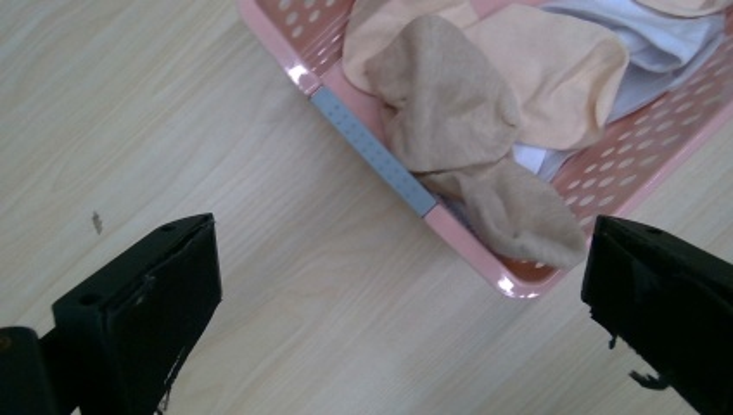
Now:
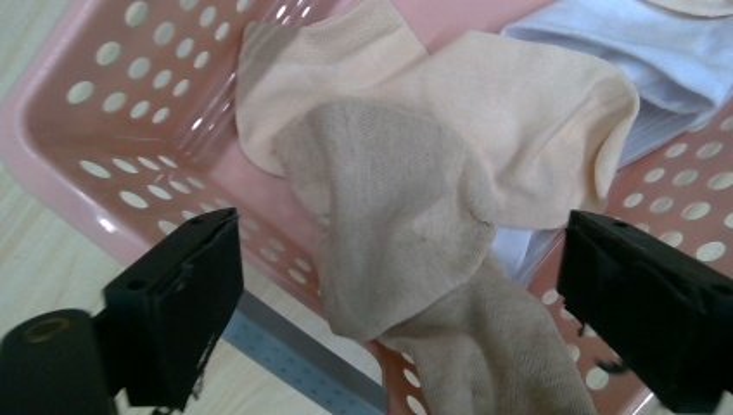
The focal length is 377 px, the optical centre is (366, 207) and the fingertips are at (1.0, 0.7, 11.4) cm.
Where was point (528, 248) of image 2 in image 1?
[542, 162]
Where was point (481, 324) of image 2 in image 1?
[504, 190]
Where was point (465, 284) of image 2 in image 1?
[495, 164]
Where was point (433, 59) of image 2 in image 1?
[484, 21]
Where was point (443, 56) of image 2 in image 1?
[492, 19]
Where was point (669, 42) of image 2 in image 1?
[654, 23]
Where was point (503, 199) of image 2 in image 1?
[527, 122]
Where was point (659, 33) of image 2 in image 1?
[648, 20]
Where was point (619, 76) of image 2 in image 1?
[615, 38]
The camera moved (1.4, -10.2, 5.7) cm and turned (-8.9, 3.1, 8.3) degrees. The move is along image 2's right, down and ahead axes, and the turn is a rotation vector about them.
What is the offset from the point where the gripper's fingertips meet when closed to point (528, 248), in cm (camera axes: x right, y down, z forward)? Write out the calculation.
Match in image 1: (542, 162)
Lens distortion: small
With the camera's turn undone = (542, 162) rotated by (8.9, -3.1, -8.3) degrees = (511, 79)
Parallax in y = 79 - 248 = -169 px
Pixels from centre = 79 - 207 = -128 px
Depth = (focal length · move down - pixels from centre · move ahead) / parallax = (377 · (-10.2) - (-128) · 5.7) / (-169) = (-3845.4 - (-729.6)) / (-169) = -3115.8 / (-169) = 18.4 cm
Right of the camera = (x - centre x) · depth / focal length = (528 - 366) · 18.4 / 377 = 7.9 cm
Down from the camera = (y - centre y) · depth / focal length = (248 - 207) · 18.4 / 377 = 2.0 cm
Offset = (right, down, depth) - fingertips = (7.9, 2.0, 18.4) - (1.0, 0.7, 11.4) = (6.9, 1.3, 7.0) cm
Between the fingers? no
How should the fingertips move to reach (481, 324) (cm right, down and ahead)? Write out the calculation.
Match in image 1: (504, 190)
Lens distortion: small
With the camera's turn undone = (504, 190) rotated by (8.9, -3.1, -8.3) degrees = (476, 113)
Parallax in y = 113 - 324 = -211 px
Pixels from centre = 113 - 207 = -94 px
Depth = (focal length · move down - pixels from centre · move ahead) / parallax = (377 · (-10.2) - (-94) · 5.7) / (-211) = (-3845.4 - (-535.8)) / (-211) = -3309.6 / (-211) = 15.7 cm
Right of the camera = (x - centre x) · depth / focal length = (481 - 366) · 15.7 / 377 = 4.8 cm
Down from the camera = (y - centre y) · depth / focal length = (324 - 207) · 15.7 / 377 = 4.9 cm
Offset = (right, down, depth) - fingertips = (4.8, 4.9, 15.7) - (1.0, 0.7, 11.4) = (3.8, 4.2, 4.3) cm
Between the fingers? no
